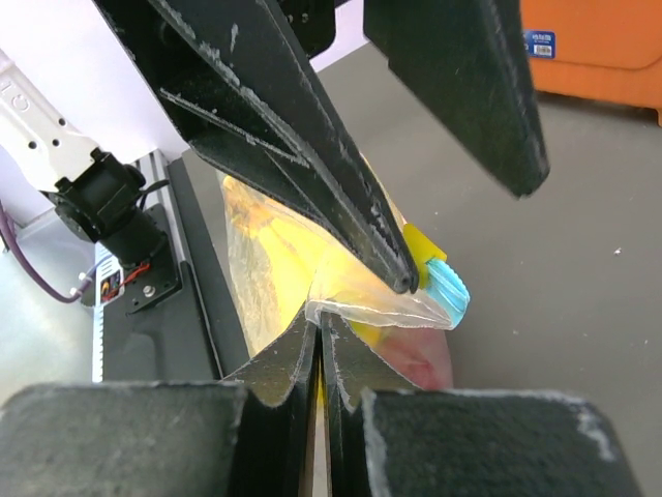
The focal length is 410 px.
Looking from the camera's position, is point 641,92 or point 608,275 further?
point 641,92

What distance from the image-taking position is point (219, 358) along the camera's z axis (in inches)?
15.62

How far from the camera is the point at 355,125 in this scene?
1.866 ft

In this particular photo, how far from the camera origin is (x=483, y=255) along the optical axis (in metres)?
0.357

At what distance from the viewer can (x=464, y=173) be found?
430 mm

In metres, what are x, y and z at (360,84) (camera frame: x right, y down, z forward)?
(0.047, -0.266, 0.643)

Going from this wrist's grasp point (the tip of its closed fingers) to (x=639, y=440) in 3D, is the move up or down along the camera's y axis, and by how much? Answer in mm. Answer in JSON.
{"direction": "down", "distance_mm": 91}

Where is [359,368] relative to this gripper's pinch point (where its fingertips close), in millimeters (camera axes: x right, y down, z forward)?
(10, 4, -65)

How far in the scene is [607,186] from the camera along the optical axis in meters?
0.356

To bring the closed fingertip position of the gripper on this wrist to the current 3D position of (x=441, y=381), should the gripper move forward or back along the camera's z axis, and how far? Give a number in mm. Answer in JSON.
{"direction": "forward", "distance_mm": 143}

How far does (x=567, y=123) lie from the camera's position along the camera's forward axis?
42.3cm

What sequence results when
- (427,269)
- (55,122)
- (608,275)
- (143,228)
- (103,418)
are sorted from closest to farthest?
(103,418)
(427,269)
(608,275)
(55,122)
(143,228)

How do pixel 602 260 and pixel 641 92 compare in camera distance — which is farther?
pixel 641 92

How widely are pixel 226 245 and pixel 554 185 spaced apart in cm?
36.6

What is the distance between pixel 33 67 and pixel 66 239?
26.9 centimetres

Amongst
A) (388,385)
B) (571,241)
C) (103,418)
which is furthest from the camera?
(571,241)

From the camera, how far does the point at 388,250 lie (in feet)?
0.301

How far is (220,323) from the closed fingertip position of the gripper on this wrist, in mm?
305

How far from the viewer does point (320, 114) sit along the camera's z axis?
79 millimetres

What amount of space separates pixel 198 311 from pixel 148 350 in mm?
63

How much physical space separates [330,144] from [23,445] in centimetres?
6.7

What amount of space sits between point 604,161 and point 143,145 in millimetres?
725

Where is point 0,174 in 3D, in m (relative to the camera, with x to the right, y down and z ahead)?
(-0.559, -0.131, 0.677)

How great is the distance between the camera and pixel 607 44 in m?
0.350

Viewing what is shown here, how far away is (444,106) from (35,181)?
0.439 metres

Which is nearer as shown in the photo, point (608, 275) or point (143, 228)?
point (608, 275)

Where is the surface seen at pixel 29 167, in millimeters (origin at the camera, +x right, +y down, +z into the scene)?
(-297, -84, 395)
